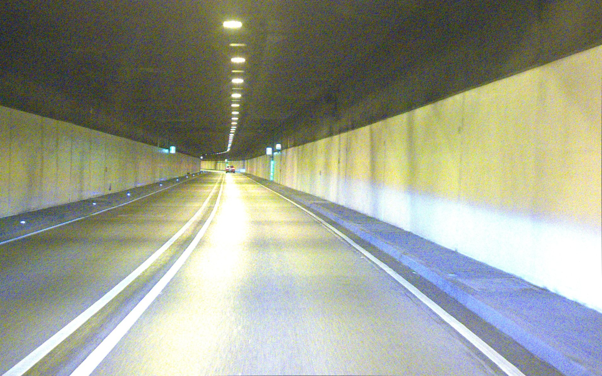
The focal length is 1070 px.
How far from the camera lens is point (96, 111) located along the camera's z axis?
40.5m

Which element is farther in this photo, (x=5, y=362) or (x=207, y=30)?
(x=207, y=30)

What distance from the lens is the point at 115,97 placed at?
152 feet

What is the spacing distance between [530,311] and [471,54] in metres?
8.26

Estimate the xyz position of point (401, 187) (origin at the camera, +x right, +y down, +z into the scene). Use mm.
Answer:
(2474, 87, 26014)

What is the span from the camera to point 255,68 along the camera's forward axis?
3596cm

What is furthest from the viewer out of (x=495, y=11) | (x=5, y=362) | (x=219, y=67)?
(x=219, y=67)

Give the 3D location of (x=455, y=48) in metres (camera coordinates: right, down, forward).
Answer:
(2.82, -2.42, 19.31)

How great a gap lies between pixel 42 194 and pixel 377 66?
34.5ft

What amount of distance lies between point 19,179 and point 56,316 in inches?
671

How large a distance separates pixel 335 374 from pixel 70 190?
92.8ft

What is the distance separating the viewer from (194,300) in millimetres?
12089

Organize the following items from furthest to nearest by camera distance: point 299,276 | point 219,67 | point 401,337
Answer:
point 219,67 > point 299,276 > point 401,337

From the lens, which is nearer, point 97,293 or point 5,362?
point 5,362

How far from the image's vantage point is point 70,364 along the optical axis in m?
8.13

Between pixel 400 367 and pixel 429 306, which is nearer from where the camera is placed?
pixel 400 367

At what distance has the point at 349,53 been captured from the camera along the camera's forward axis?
106 feet

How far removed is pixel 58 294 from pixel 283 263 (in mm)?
4901

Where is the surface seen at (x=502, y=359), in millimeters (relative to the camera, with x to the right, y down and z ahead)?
(1616, 1387, 8541)

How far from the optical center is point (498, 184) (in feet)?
50.7

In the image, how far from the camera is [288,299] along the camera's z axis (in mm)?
12329

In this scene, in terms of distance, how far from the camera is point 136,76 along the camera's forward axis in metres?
42.3

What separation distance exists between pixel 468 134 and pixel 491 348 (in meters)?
9.08
